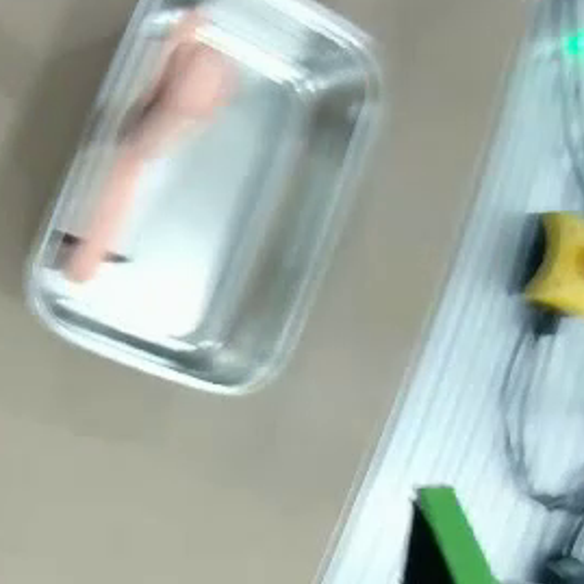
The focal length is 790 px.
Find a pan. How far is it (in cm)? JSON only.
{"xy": [205, 172], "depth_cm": 41.3}
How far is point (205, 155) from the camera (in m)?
0.41
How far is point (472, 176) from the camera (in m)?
0.47
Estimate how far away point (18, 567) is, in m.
0.40
